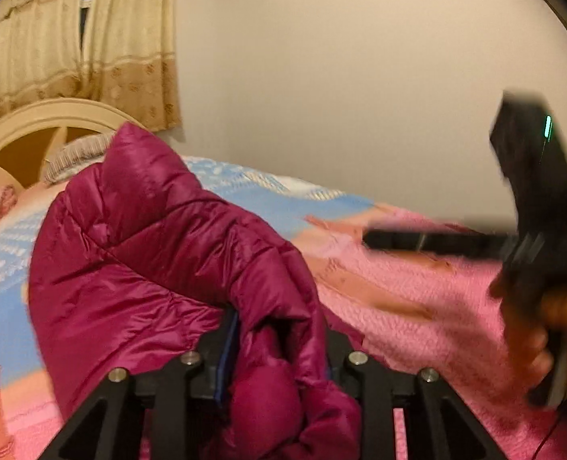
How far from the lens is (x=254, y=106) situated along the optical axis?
1573 mm

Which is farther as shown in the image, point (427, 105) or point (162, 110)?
point (162, 110)

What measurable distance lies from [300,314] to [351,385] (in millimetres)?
33

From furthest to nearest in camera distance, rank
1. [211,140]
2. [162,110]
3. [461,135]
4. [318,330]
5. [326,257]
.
[211,140] > [162,110] > [461,135] > [326,257] > [318,330]

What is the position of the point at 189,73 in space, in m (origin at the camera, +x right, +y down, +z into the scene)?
(-0.724, -1.266, 1.562)

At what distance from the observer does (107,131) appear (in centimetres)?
122.5

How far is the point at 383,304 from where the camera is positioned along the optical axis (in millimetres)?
223

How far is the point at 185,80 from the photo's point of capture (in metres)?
1.570

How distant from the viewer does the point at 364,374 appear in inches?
2.62

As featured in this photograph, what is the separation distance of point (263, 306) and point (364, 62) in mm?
1282

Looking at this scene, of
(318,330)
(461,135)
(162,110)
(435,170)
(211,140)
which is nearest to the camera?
(318,330)

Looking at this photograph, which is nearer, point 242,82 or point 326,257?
point 326,257

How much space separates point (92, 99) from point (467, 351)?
198.6 centimetres

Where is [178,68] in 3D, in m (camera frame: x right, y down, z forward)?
(-0.787, -1.287, 1.482)

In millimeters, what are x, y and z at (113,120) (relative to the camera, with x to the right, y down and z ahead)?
(-1123, -768, 1241)

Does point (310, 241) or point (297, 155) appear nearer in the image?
point (310, 241)

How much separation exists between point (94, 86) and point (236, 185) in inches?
59.46

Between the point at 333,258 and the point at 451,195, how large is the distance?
0.996 meters

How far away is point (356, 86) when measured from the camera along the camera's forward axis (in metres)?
1.048

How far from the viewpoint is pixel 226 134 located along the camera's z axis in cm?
190.6

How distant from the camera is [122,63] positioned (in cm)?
112.9

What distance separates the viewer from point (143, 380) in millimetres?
62

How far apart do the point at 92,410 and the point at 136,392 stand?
18 millimetres
